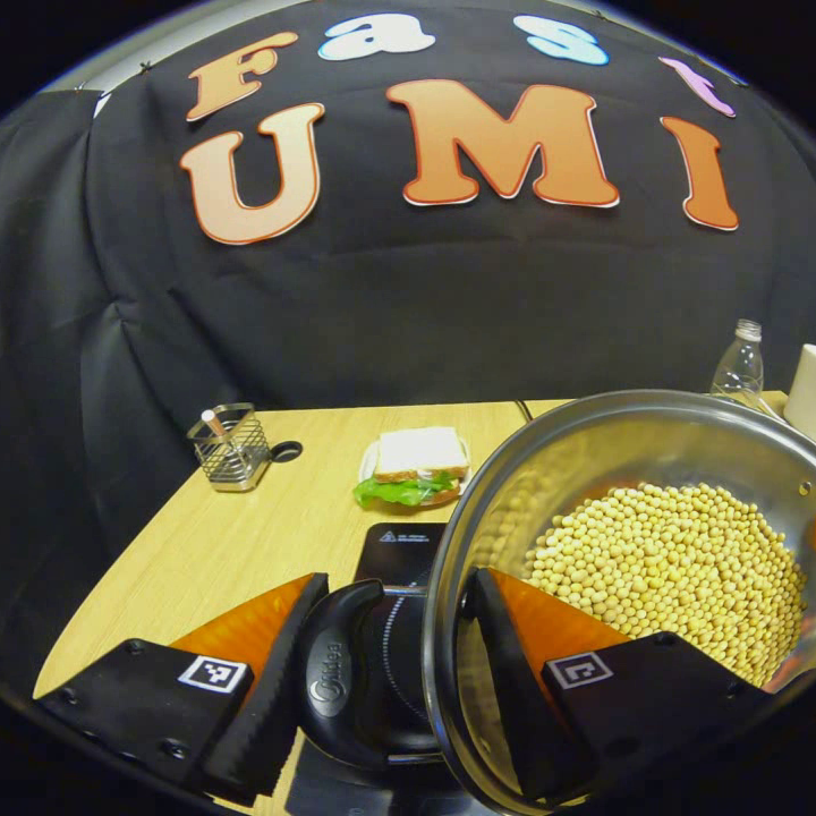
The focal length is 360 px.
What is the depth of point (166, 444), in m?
0.708
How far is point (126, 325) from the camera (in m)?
0.610
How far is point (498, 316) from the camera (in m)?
0.581
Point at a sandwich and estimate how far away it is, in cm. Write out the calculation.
Pixel: (418, 474)
Opposite edges: (374, 469), (468, 463)
Size in pixels = sqrt((468 - 374)^2 + (469 - 463)^2) = 94 px
True size: about 11.1 cm
Distance from the camera = focal length * true size / size in pixels = 360 * 11.1 / 94 = 42.5 cm
